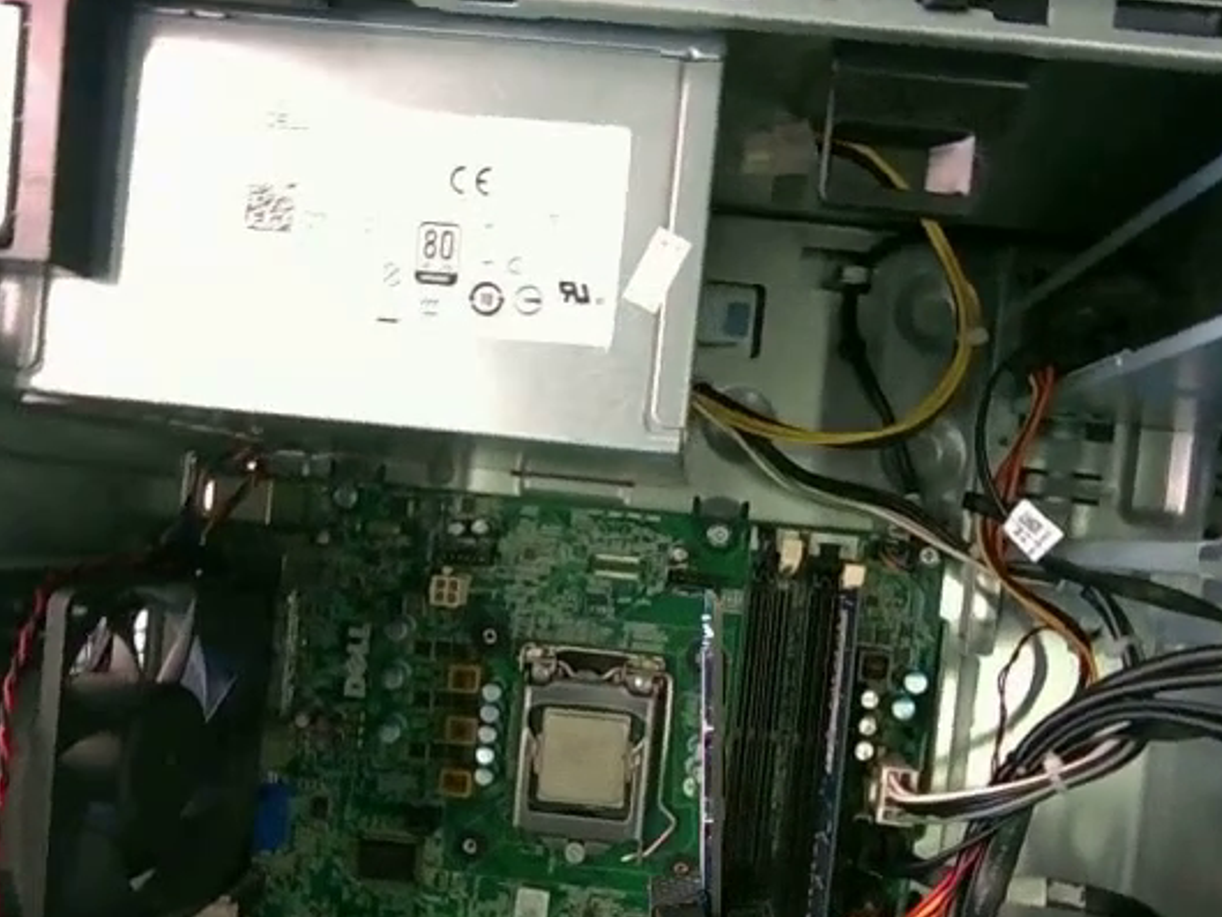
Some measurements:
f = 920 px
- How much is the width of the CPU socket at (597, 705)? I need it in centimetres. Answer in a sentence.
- A grasp on the CPU socket at (597, 705) requires a jaw opening of about 4.7 cm.
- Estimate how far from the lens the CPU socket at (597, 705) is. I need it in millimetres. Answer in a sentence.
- The range from the camera to the CPU socket at (597, 705) is 316 mm.
